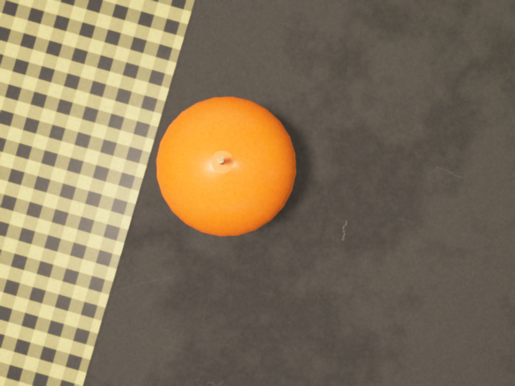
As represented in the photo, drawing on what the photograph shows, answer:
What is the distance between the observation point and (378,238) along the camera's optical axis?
0.844 ft

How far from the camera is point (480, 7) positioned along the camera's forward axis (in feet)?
0.850

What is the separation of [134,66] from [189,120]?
74.3cm

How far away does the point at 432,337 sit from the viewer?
25.7 centimetres

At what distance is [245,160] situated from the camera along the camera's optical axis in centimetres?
20.1

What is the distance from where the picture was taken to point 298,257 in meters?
0.257

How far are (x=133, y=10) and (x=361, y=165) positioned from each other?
76.5 centimetres

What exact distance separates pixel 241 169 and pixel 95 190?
0.750 m

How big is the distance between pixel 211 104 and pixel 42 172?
0.775 metres

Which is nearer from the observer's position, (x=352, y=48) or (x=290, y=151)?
(x=290, y=151)

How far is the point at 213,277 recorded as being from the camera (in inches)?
10.12

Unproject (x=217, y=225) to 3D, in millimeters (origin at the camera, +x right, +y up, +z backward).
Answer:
(-17, -14, -211)

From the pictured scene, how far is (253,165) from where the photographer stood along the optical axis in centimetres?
20.2

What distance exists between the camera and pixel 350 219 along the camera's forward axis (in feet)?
0.845

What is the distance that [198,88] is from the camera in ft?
0.849

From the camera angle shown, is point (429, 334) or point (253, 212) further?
point (429, 334)

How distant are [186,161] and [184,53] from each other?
0.267 ft

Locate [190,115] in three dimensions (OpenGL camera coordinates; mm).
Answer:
(-28, 32, -211)

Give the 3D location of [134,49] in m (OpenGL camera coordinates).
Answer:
(-0.218, 0.256, -0.900)

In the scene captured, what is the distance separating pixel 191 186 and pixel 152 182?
61 millimetres

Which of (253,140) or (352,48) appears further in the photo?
(352,48)
